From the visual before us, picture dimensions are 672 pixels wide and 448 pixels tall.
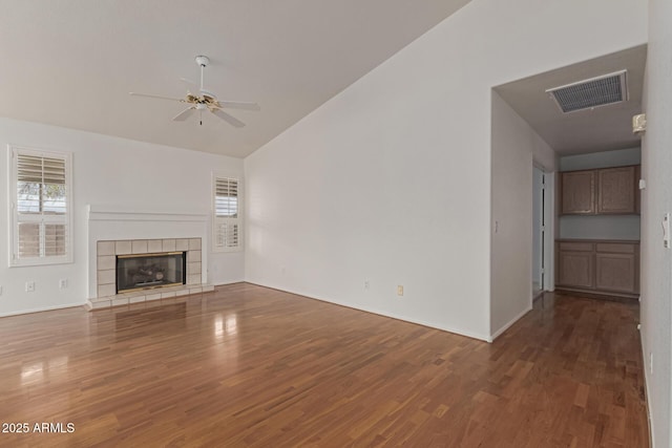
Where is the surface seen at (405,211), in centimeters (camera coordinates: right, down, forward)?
(90, -16, 422)

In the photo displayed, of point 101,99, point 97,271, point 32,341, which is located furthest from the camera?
point 97,271

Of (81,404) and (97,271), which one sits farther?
(97,271)

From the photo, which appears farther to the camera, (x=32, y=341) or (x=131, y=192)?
(x=131, y=192)

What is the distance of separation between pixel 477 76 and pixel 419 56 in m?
0.87

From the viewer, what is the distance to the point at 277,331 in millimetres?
3842

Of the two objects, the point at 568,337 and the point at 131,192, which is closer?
the point at 568,337

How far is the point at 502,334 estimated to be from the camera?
3715mm

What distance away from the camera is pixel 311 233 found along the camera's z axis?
220 inches

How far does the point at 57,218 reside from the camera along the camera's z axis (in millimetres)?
4848

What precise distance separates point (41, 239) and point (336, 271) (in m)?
4.30

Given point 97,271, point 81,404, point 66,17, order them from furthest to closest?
point 97,271 → point 66,17 → point 81,404

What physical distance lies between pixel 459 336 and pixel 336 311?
68.8 inches

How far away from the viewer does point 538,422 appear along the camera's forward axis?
2.10 meters

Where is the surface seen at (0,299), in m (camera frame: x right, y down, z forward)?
(-4.53, 1.02, 4.44)

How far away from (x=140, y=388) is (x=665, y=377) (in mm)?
3146

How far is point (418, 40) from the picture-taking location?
161 inches

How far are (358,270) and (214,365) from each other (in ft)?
8.05

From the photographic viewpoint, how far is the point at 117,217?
5.33 metres

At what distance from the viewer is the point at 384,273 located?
14.7 feet

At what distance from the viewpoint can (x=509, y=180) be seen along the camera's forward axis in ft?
13.1

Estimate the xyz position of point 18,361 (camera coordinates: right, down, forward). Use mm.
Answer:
(-2906, 1259, 3010)

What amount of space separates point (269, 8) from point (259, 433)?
3659mm
